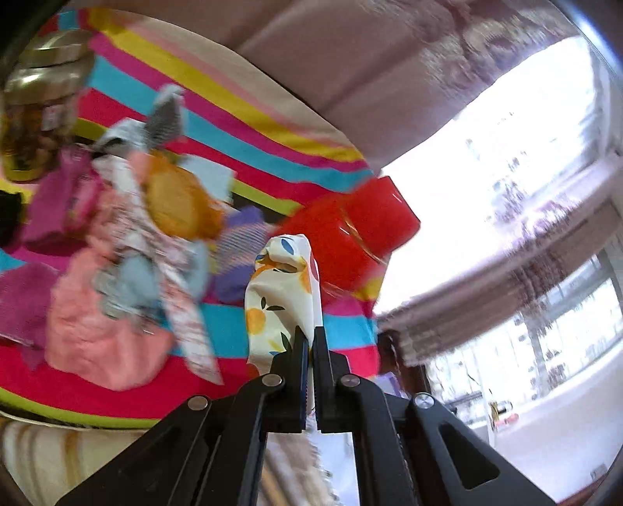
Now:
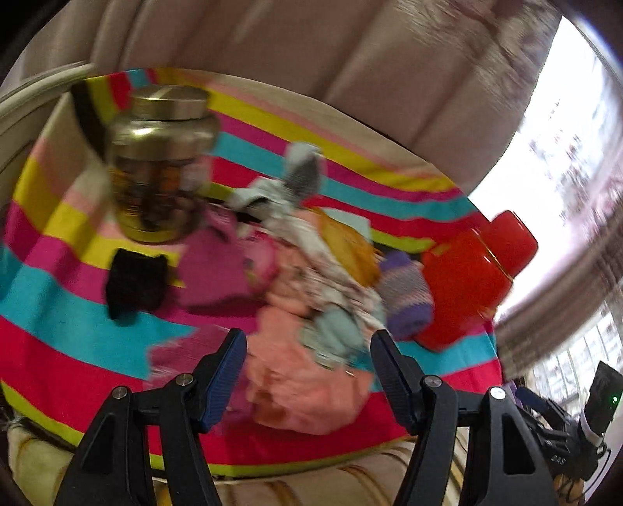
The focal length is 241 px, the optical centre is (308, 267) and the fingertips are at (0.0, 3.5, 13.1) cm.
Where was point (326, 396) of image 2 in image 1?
[113, 348]
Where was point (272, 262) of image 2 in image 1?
[92, 201]
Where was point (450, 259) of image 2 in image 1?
[303, 224]
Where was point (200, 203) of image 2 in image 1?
[65, 143]
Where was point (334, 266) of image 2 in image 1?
[136, 209]
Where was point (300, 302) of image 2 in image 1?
[110, 245]
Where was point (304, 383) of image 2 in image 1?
[90, 330]
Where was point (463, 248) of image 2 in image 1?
[318, 214]
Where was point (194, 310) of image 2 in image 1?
[31, 247]
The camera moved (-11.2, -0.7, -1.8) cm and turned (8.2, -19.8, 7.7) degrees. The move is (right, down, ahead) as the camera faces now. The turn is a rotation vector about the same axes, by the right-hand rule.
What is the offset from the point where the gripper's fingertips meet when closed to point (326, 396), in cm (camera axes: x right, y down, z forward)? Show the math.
Match in image 1: (113, 348)
Lens distortion: too large to triangulate
Depth ≈ 19.3 cm
Right of the camera ≈ 1.7 cm
Down from the camera ≈ 11.6 cm
From the fingertips = (right, down, depth) - fingertips = (1.7, 11.6, 19.3) - (0.0, 3.5, 13.1) = (1.7, 8.1, 6.2) cm
Between the fingers? no
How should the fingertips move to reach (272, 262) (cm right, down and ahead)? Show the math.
Match in image 1: (92, 201)
Lens distortion: too large to triangulate
Depth ≈ 23.6 cm
Right of the camera = (x - centre x) · depth / focal length = (272 - 308) · 23.6 / 241 = -3.5 cm
Down from the camera = (y - centre y) · depth / focal length = (262 - 267) · 23.6 / 241 = -0.5 cm
From the fingertips = (right, down, depth) - fingertips = (-3.5, -0.5, 23.6) - (0.0, 3.5, 13.1) = (-3.5, -4.0, 10.5) cm
Between the fingers? no
